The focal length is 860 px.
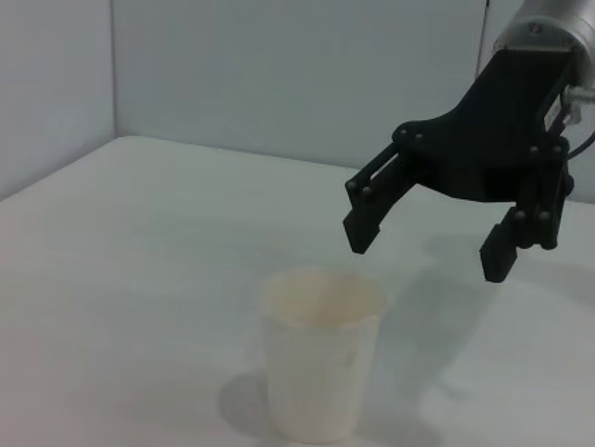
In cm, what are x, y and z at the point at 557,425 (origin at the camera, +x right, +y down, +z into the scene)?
(15.6, 12.1, 52.0)

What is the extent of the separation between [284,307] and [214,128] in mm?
477

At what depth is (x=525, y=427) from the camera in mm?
515

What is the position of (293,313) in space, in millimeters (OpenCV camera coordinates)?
(-2, 53, 507)

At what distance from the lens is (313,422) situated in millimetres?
480

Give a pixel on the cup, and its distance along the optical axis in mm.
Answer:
(315, 355), 458 mm

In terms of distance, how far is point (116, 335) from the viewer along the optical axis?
22.81 inches

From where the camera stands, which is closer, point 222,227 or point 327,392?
point 327,392

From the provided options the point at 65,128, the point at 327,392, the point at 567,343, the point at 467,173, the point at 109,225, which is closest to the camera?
the point at 467,173

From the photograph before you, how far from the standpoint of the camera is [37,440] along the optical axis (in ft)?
1.56

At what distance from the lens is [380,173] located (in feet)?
1.41

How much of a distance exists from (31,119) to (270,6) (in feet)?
0.86

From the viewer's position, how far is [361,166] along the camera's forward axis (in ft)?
3.03

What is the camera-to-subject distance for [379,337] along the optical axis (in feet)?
1.97

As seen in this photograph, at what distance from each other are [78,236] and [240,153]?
0.891 feet

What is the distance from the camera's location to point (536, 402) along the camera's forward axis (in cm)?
54.0
